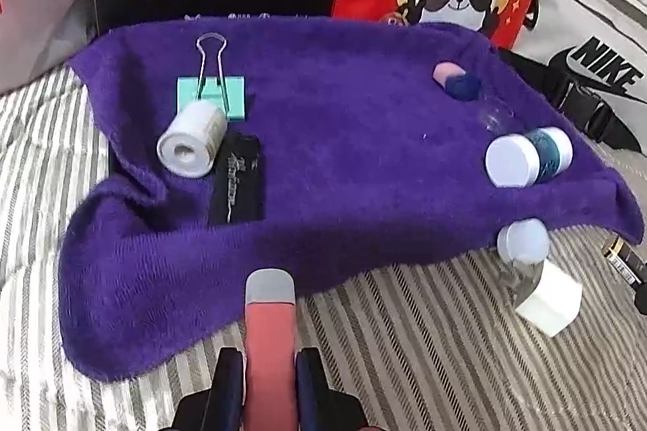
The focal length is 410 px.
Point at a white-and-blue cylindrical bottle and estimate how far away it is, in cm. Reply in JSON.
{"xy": [526, 158], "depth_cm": 20.7}
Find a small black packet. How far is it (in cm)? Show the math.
Location: (238, 184)
Edge pixels: (212, 178), (264, 180)
Size in the image = sqrt((264 - 212)^2 + (180 - 178)^2) = 52 px
True size ≈ 2.5 cm
Depth = focal length * true size / size in the image = 410 * 2.5 / 52 = 19.7 cm
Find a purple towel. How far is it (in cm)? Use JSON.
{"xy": [340, 193], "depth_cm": 21.1}
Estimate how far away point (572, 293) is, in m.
0.163
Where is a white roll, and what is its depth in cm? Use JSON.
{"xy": [191, 141], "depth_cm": 18.9}
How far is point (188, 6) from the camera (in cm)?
28.9
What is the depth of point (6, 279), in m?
0.166
